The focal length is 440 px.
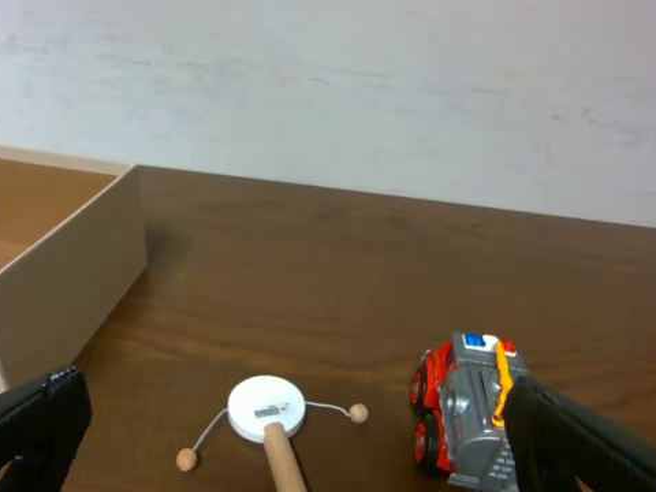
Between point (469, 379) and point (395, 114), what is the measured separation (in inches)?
15.84

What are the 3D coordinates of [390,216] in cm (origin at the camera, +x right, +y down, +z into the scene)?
(7.7, -3.7, 56.5)

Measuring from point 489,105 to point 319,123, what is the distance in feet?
0.699

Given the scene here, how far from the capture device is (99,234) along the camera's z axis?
0.975 feet

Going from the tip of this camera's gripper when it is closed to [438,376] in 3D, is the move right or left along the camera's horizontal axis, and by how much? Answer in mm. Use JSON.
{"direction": "right", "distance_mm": 75}

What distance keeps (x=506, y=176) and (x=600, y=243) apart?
0.139 m

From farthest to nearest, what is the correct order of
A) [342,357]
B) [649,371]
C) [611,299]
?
[611,299] > [649,371] > [342,357]

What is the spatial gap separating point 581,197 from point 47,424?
679 millimetres

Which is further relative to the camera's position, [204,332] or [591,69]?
[591,69]

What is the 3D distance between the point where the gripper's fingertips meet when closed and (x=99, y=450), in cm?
21.3

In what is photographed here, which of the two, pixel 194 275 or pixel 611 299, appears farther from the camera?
pixel 611 299

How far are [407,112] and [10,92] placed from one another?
53.3cm

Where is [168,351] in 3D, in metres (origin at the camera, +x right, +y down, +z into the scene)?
(-0.117, 0.078, 0.317)

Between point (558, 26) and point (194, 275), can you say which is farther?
point (558, 26)

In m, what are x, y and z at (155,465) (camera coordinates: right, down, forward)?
(-0.098, 0.124, 0.243)

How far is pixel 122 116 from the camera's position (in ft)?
1.897

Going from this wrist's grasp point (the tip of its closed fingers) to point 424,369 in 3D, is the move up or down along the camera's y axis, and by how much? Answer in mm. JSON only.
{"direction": "down", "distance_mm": 48}

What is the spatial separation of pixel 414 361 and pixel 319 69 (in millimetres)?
374

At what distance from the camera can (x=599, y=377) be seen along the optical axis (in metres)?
0.358

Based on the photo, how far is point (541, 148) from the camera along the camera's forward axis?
1.938ft

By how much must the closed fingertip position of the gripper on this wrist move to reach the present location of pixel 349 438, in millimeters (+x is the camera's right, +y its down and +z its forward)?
(21, 86, 184)

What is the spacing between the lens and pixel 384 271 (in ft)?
1.478

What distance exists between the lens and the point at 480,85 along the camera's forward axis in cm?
55.2

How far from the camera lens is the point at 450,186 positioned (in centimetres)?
62.0

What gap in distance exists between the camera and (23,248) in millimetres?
398

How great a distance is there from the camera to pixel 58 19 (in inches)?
20.42

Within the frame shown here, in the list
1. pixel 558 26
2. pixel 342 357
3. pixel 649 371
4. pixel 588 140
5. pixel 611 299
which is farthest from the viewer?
pixel 588 140
